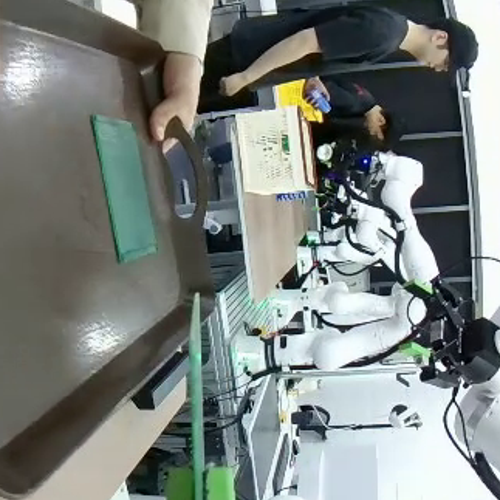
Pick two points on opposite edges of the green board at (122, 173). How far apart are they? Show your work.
Real size ≈ 12.7 cm
Opposite edges: (112, 119), (139, 257)
Size in pixels = √((139 − 112)² + (257 − 119)²) = 141 px
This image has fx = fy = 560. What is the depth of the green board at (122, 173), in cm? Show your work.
Distance = focal length × real size ÷ size in pixels = 560 × 12.7 ÷ 141 = 50.4 cm
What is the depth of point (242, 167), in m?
1.704
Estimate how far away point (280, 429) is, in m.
2.575
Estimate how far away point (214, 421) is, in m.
2.082
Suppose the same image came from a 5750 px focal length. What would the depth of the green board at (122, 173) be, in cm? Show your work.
Distance = focal length × real size ÷ size in pixels = 5750 × 12.7 ÷ 141 = 517.9 cm
